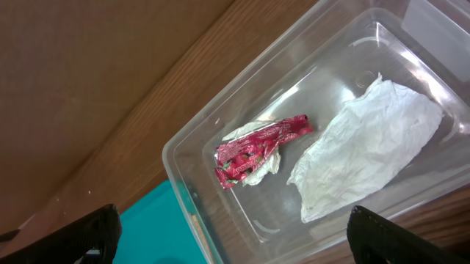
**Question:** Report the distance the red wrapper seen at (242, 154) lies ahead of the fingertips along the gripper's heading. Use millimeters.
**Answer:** About 202mm

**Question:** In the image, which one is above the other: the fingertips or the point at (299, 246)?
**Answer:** The fingertips

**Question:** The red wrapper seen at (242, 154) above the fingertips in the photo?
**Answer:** Yes

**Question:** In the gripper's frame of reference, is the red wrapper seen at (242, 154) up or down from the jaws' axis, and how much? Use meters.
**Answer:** 0.087m down

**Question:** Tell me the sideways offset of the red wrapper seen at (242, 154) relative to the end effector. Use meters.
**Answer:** 0.012m right

